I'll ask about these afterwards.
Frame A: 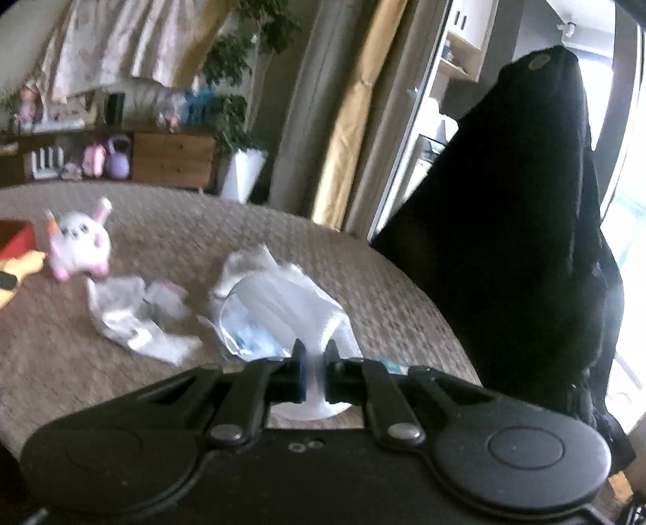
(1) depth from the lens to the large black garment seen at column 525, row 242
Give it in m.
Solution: 0.525
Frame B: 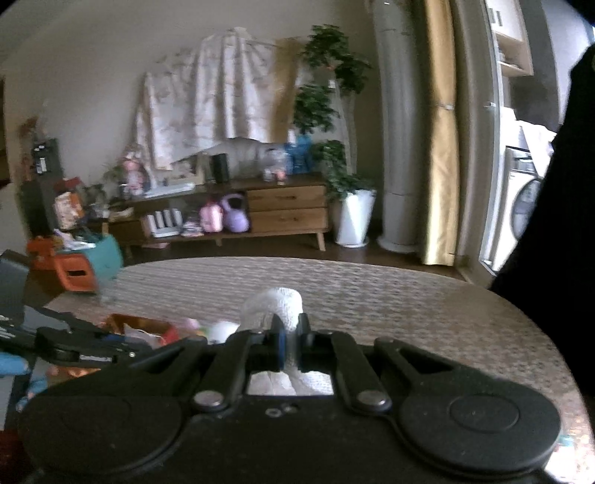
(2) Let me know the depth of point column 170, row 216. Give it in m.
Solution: 1.973
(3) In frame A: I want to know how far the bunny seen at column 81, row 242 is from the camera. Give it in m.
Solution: 0.324
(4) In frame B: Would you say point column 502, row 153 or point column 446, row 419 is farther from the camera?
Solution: point column 502, row 153
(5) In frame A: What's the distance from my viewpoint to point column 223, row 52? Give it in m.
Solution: 1.269
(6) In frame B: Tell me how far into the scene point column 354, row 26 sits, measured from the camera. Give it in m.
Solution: 1.356
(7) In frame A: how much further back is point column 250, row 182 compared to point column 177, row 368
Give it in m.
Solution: 1.523
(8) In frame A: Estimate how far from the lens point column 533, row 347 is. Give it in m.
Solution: 0.507
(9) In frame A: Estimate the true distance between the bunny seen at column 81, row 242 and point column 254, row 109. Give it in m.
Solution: 1.635
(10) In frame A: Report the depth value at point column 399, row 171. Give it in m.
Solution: 1.579
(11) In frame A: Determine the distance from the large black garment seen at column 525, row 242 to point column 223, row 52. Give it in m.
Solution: 1.684
